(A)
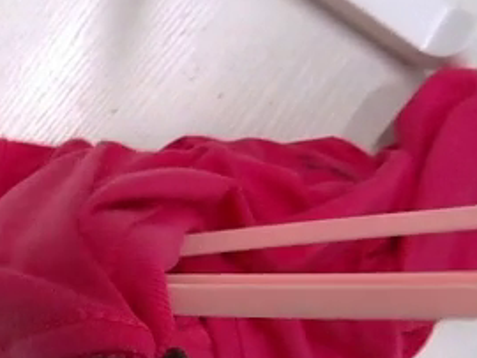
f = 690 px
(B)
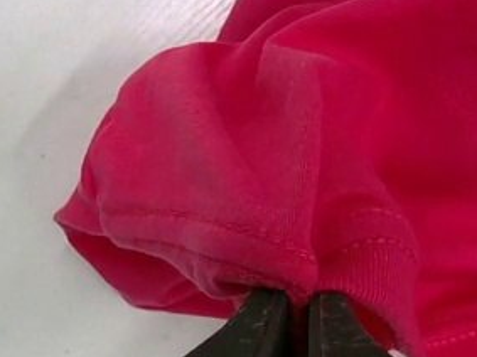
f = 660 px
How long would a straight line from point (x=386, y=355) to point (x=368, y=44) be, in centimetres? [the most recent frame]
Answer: Roughly 11.0 cm
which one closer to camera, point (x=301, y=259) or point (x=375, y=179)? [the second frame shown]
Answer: Point (x=301, y=259)
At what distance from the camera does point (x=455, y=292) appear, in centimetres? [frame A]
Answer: Roughly 13.5 cm
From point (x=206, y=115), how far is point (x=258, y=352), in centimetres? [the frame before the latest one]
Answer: Roughly 13.3 cm
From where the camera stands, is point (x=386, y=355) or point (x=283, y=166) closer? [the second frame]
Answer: Point (x=386, y=355)
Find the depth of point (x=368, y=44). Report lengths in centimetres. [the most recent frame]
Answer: Roughly 18.1 cm
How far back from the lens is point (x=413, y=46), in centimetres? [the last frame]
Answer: Roughly 18.0 cm
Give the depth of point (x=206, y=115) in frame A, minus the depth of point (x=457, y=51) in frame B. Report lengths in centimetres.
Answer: 19.5 cm
